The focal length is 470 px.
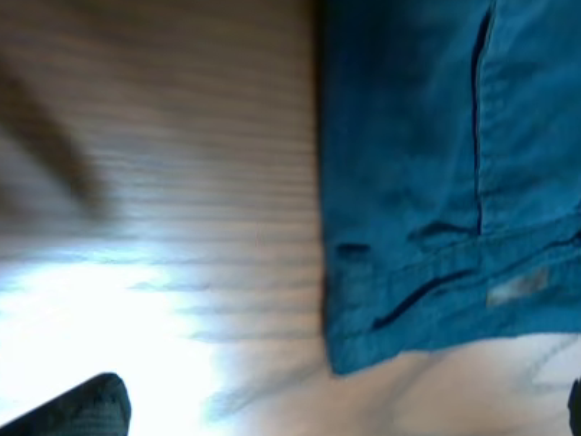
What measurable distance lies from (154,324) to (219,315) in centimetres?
1.9

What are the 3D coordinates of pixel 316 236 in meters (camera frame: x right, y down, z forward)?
(0.009, 0.006, 0.157)

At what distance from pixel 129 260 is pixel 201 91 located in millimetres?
50

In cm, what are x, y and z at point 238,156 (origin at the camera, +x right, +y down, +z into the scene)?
(-1.4, -1.8, 13.9)

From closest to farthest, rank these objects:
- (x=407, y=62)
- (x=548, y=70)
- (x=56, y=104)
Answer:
(x=56, y=104)
(x=407, y=62)
(x=548, y=70)

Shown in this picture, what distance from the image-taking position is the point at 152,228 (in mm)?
136

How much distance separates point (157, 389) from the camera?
152 mm

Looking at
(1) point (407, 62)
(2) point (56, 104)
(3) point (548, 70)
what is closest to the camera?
(2) point (56, 104)

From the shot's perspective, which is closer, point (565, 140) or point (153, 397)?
point (153, 397)

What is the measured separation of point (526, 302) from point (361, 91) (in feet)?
0.43

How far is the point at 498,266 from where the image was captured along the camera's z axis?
0.597 feet

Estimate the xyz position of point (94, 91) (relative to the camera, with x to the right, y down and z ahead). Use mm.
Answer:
(-47, -30, 120)

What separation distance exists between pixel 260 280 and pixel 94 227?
51mm

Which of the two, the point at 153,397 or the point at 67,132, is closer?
the point at 67,132

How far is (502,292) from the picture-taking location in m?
0.19

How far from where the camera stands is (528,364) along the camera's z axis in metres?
0.23

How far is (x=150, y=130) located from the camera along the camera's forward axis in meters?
0.13

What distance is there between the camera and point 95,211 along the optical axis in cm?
12.9

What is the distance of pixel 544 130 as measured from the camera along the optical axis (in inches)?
6.68

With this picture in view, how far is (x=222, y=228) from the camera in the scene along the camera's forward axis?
144 mm

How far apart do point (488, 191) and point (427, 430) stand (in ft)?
0.40

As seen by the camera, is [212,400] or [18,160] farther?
[212,400]

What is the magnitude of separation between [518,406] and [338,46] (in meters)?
0.22
